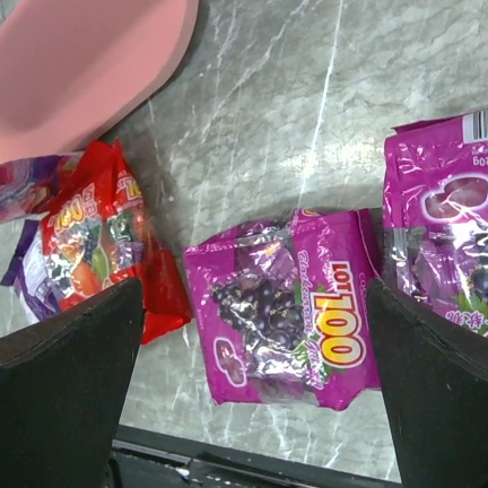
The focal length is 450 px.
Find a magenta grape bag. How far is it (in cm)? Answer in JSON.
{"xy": [279, 287], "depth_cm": 31.3}
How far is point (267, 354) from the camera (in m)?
0.311
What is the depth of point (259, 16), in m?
0.365
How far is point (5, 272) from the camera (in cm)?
62.3
